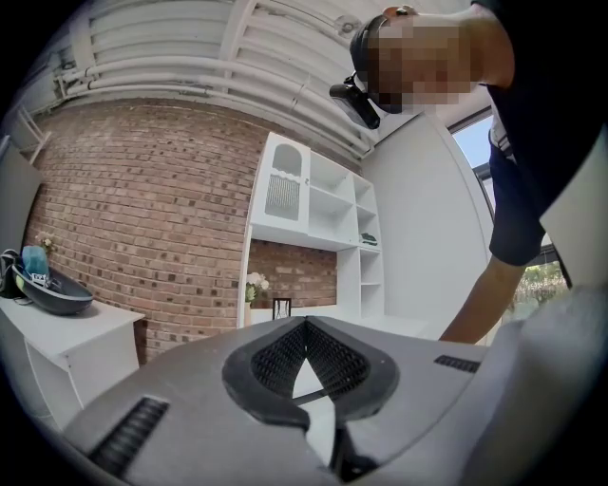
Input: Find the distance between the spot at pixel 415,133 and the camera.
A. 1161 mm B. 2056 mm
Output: A.
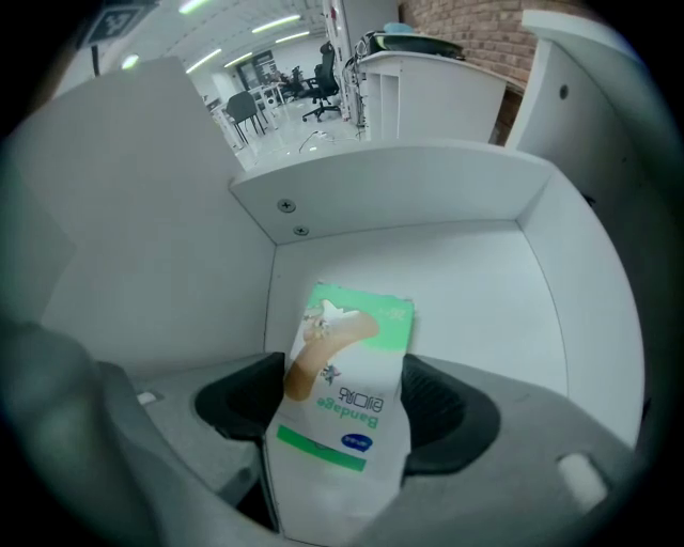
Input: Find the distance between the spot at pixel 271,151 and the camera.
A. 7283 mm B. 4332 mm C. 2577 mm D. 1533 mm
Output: D.
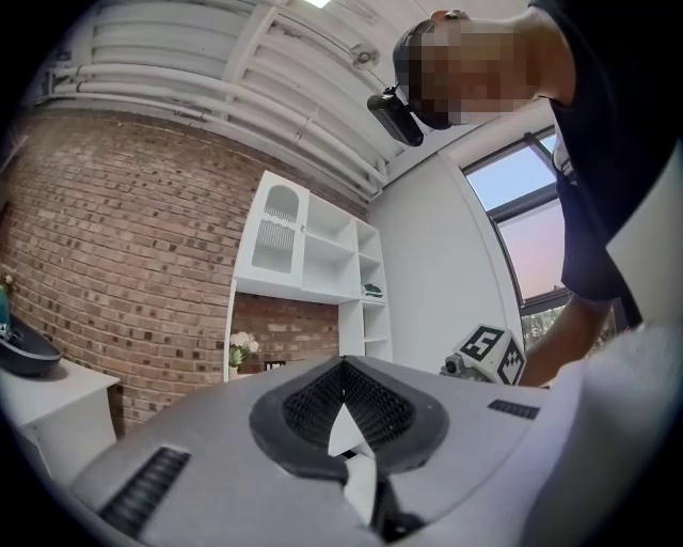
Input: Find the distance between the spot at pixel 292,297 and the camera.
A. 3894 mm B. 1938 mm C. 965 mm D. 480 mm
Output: C.
